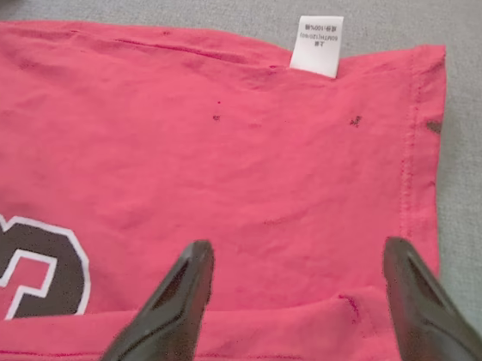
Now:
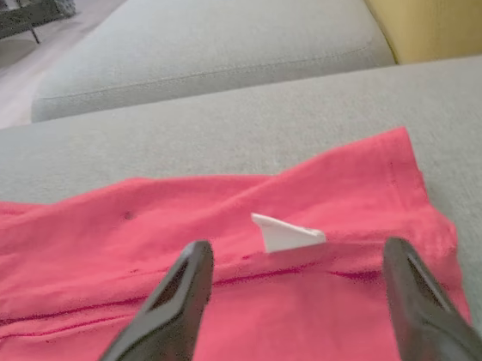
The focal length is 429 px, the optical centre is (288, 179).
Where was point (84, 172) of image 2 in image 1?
[76, 4]
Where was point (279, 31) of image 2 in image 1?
out of view
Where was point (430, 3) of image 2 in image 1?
out of view
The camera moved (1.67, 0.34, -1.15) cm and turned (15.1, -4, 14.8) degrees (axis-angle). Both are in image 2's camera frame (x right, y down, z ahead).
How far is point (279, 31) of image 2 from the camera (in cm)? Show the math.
Same point in image 1: out of view, so can't triangulate
Estimated depth ≈ 65.1 cm
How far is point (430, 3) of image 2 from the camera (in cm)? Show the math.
Same point in image 1: out of view, so can't triangulate
Estimated depth ≈ 52.5 cm
